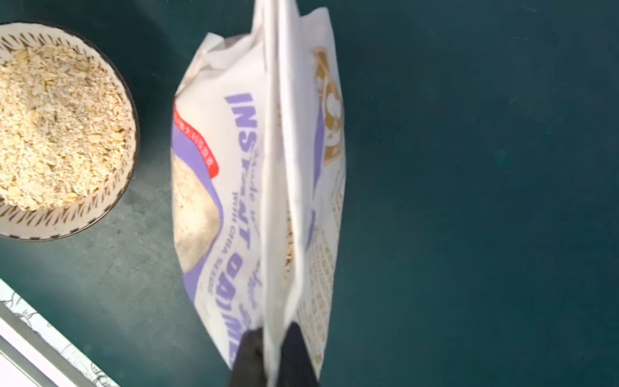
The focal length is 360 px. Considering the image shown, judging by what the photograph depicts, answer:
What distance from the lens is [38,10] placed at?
0.697 feet

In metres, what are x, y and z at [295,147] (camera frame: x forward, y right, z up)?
(0.084, -0.004, 0.010)

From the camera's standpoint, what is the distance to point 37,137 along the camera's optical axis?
7.59 inches

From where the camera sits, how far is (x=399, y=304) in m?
0.326

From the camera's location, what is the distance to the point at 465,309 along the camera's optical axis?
343 millimetres

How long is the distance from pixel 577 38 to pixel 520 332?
233mm

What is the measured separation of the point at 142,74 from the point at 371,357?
0.279m

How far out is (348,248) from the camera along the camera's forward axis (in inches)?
12.00

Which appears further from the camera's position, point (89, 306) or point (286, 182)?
point (89, 306)

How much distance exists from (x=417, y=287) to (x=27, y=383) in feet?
1.025

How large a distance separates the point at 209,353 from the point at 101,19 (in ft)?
0.810

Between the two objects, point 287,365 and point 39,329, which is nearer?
point 287,365

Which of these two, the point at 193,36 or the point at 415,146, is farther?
the point at 415,146

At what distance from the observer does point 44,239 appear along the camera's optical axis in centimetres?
19.2

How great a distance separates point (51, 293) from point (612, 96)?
46.9 cm

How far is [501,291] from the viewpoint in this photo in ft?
1.141

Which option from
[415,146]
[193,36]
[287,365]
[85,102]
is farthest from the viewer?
[415,146]

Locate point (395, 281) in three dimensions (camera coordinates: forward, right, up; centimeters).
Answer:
(32.1, 6.7, -6.4)

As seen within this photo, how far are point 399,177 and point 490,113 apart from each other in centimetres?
8.7

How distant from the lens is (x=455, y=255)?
0.330 metres

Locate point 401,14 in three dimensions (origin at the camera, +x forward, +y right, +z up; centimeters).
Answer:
(27.7, 6.8, 12.6)

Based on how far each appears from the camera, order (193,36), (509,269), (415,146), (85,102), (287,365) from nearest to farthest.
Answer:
(287,365) < (85,102) < (193,36) < (415,146) < (509,269)

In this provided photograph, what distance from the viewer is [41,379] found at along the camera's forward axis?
10.46 inches
